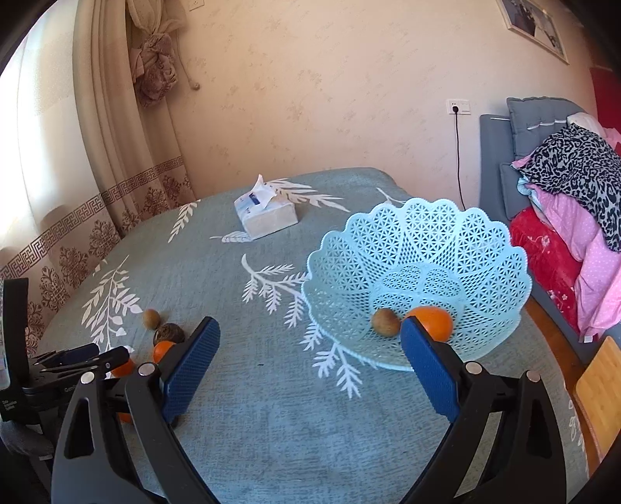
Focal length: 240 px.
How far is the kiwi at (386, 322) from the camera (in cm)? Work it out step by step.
Real span ≈ 2.4 cm
Edge pixels: (380, 335), (392, 310)
Apparent span = √((392 - 380)² + (335 - 310)²) = 28 px
Depth = focal length · real span / apparent span = 240 · 2.4 / 28 = 20.6 cm
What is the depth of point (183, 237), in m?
0.482
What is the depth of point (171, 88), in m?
0.864
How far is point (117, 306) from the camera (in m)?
0.323
